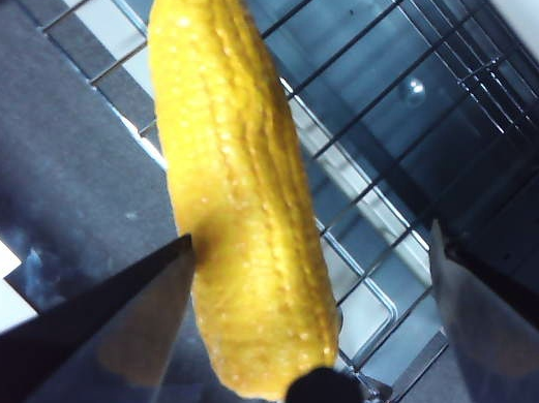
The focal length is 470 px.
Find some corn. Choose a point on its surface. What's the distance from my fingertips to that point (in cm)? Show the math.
Where the fingertips would meet: at (316, 248), depth ≈ 13.4 cm
Corn: at (240, 223), depth ≈ 11.7 cm
Ahead = object depth - fingertip depth = 11.7 - 13.4 = -1.7 cm
Right of the fingertips ≈ -1.9 cm
Down from the fingertips ≈ -1.0 cm
Total distance = √(ahead² + right² + down²) = √((-1.7)² + (-1.9)² + (-1.0)²) = 2.7 cm
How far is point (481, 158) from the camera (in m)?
0.281
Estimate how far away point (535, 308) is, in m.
0.077
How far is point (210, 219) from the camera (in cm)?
11.9
